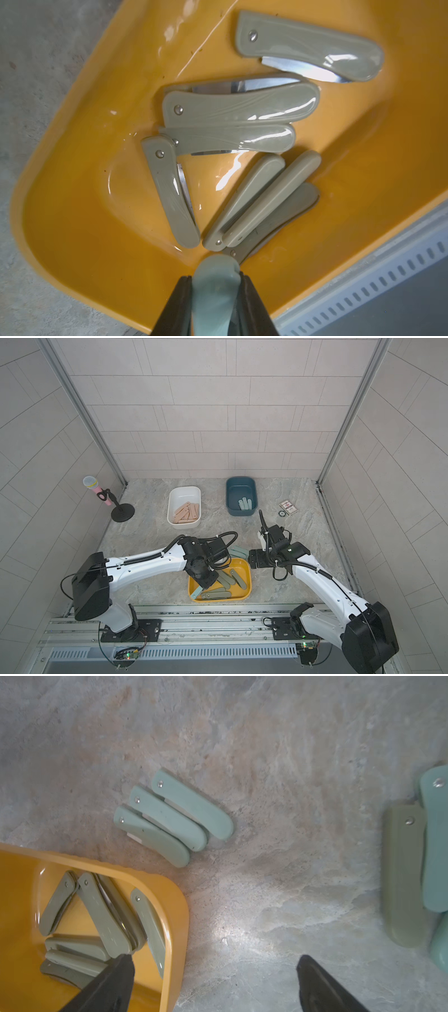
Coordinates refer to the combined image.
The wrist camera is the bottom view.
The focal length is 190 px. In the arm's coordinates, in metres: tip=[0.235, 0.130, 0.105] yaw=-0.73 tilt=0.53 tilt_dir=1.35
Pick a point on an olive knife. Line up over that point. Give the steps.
Olive knife: pixel (404, 874)
Spot straight below the gripper: (241, 907)
Offset right in the image ≈ 0.123 m
Offset up in the image ≈ 0.036 m
Image right, in the arm's axes = (cos(yaw), sin(yaw)) = (cos(-0.73), sin(-0.73)) = (0.745, -0.667)
Image up, in the arm's axes = (-sin(yaw), cos(yaw)) = (0.667, 0.745)
Move = offset right · image right + offset up · image up = 0.123 · (0.745, -0.667) + 0.036 · (0.667, 0.745) = (0.116, -0.055) m
New position = tip + move = (0.235, 0.130) + (0.116, -0.055) = (0.351, 0.075) m
Length of the move = √(0.116² + (-0.055)²) = 0.128 m
Lined up before moving (within 0.02 m)? 0.128 ≥ 0.02, so no
